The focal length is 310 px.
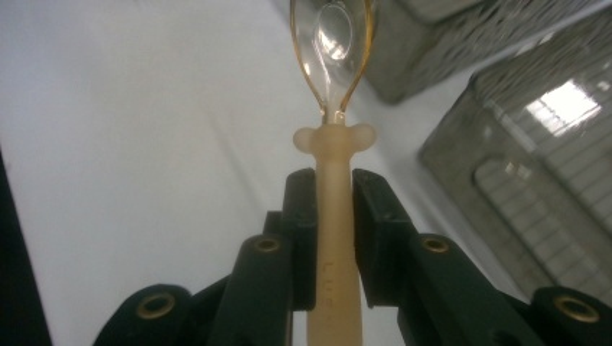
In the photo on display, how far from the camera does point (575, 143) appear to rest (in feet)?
0.738

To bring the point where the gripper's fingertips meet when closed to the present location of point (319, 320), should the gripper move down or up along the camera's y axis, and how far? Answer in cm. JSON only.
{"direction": "down", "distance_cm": 2.8}

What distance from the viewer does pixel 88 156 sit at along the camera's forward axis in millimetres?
207

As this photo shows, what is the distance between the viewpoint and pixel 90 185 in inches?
7.87

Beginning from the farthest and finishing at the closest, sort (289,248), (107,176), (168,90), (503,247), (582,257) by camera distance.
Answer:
(168,90) > (107,176) > (503,247) > (582,257) > (289,248)

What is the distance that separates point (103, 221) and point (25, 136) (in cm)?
8.8

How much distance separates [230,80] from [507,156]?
18.6cm

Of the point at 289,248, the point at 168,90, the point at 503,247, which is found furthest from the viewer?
the point at 168,90

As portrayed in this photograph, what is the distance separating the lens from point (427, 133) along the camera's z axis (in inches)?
8.82

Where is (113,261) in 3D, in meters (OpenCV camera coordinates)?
(-0.113, 0.052, 0.183)

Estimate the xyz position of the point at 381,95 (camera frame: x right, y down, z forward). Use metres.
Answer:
(0.055, -0.056, 0.227)

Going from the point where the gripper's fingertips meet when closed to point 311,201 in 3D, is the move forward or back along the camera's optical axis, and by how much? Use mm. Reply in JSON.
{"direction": "back", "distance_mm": 31}

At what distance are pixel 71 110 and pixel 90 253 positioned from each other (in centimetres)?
10.5

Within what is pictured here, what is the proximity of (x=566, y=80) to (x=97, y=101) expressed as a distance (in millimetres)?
357

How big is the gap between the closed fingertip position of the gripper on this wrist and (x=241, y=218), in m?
0.099

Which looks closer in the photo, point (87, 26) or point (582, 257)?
point (582, 257)

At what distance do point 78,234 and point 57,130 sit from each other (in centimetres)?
7.9

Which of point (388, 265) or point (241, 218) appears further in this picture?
point (241, 218)

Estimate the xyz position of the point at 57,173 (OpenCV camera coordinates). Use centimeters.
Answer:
(-16.1, 0.0, 20.2)

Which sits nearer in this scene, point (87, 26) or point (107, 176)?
point (107, 176)

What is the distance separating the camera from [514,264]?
0.177m

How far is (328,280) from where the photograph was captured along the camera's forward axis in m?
0.077

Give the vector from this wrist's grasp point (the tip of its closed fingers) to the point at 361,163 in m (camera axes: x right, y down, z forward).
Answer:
(0.029, -0.013, 0.101)

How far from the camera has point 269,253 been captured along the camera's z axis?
0.066 m

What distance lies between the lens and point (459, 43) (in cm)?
19.6

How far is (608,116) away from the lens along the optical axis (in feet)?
0.770

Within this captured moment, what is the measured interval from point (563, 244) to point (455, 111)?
7.9 centimetres
